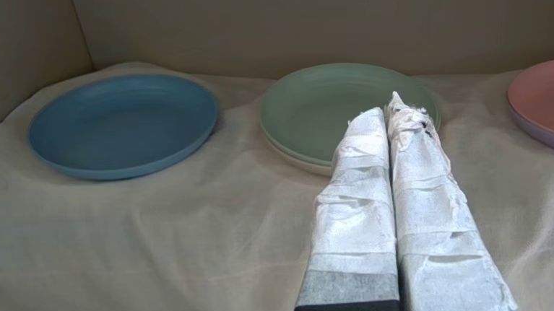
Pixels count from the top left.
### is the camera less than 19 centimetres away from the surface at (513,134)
no

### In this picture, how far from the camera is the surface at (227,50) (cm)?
Approximately 70.4 centimetres.

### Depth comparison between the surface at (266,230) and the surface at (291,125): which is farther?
The surface at (291,125) is the more distant one.

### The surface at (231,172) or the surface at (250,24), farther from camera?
the surface at (250,24)

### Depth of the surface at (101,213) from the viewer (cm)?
46.8 centimetres from the camera.

